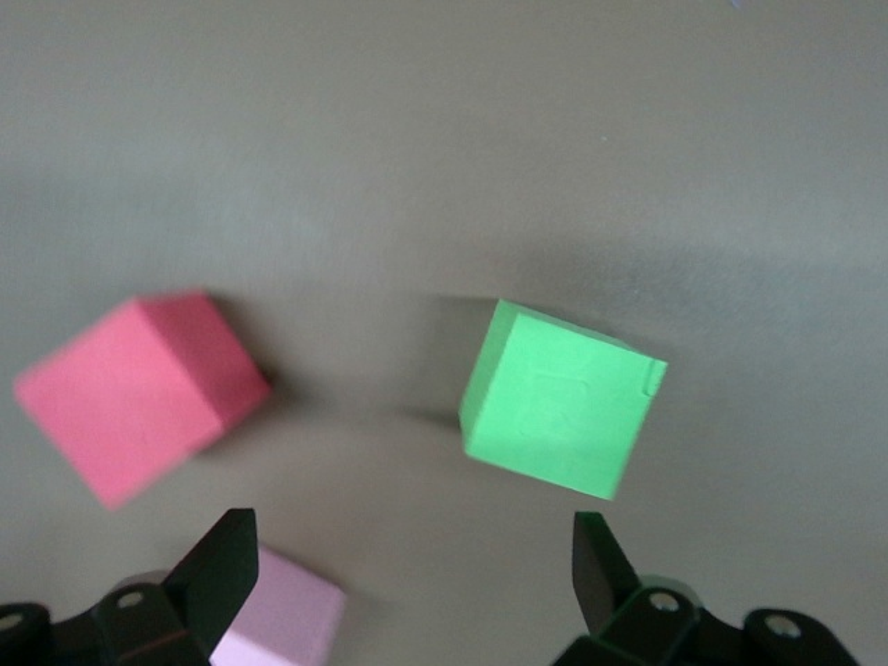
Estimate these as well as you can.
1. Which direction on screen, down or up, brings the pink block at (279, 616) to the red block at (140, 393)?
up
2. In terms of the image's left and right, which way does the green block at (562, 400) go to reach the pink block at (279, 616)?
left
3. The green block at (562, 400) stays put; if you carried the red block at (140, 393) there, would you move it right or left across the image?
right
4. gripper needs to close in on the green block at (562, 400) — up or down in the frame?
up
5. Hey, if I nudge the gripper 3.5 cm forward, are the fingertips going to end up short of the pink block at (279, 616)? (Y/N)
Y
